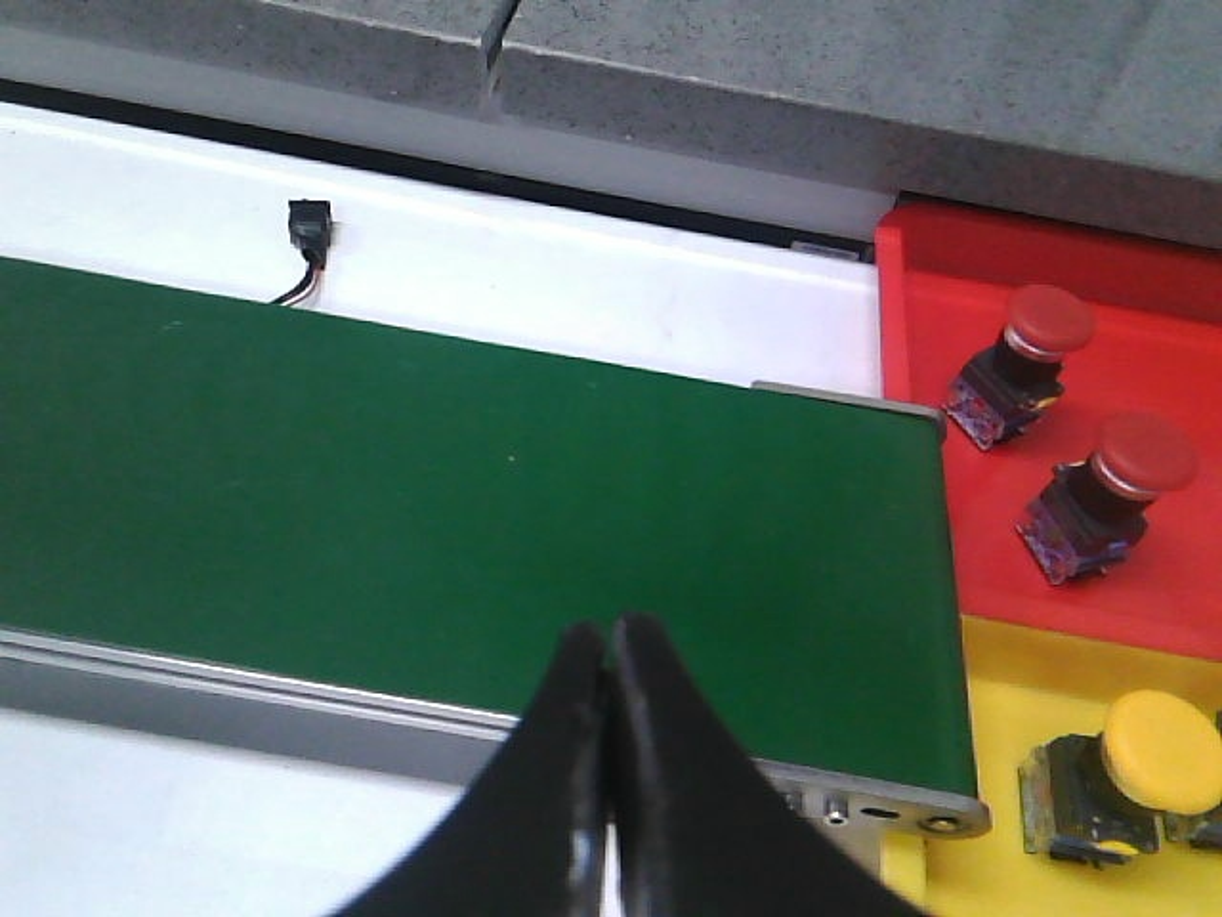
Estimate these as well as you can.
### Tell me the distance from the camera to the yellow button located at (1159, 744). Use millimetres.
291 mm.

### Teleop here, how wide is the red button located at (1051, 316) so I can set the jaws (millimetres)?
35 mm.

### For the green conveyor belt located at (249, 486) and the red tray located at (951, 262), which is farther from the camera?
The red tray.

